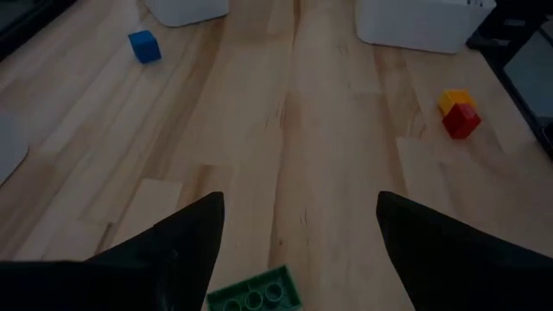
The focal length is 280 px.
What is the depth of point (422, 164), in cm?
32.1
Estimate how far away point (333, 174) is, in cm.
30.3
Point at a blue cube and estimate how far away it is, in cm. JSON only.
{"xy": [145, 46], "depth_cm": 37.8}
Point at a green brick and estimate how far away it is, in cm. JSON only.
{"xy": [256, 290], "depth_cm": 20.3}
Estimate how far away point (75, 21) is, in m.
0.447
